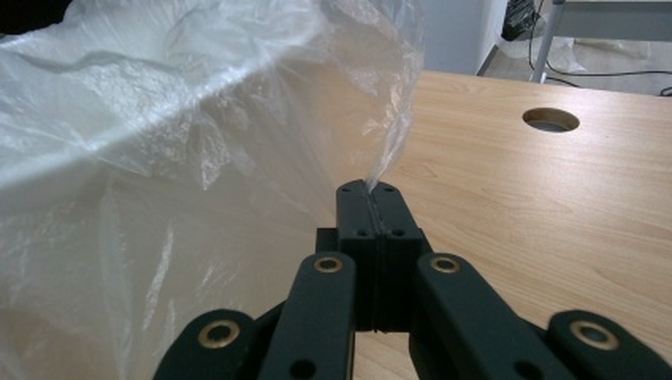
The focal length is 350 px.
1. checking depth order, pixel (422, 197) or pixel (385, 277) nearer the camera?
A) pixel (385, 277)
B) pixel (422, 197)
A) pixel (385, 277)
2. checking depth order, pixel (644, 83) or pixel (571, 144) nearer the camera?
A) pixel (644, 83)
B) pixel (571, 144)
B) pixel (571, 144)
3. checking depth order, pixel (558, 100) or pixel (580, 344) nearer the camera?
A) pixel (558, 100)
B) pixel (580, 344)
B) pixel (580, 344)
